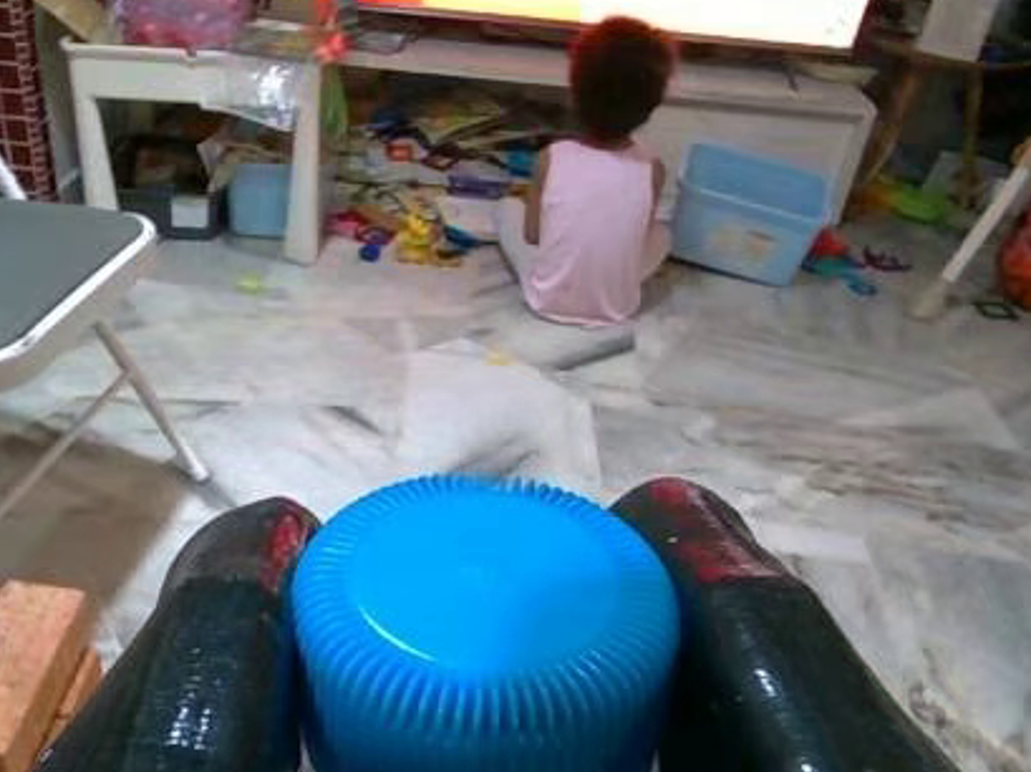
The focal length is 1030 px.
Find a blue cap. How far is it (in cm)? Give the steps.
Pixel: (487, 626)
Edge pixels: (306, 671), (669, 671)
Apparent size = 669 - 306 = 363 px
Actual size ≈ 2.5 cm
Depth = focal length × actual size / apparent size = 1030 × 2.5 / 363 = 7.1 cm
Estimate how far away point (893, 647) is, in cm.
126.1
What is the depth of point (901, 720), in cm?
7.6
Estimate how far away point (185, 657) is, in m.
0.07
